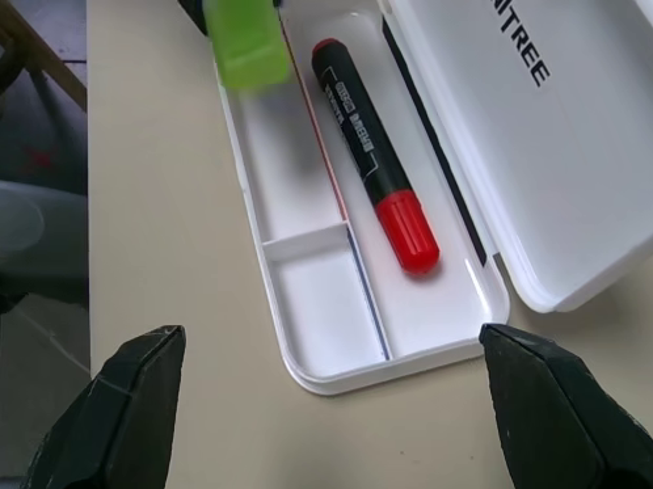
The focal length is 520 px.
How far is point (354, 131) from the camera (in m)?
0.221
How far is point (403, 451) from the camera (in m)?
0.184
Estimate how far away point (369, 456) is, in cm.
18.5
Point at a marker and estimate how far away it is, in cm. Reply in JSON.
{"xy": [394, 197], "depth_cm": 20.6}
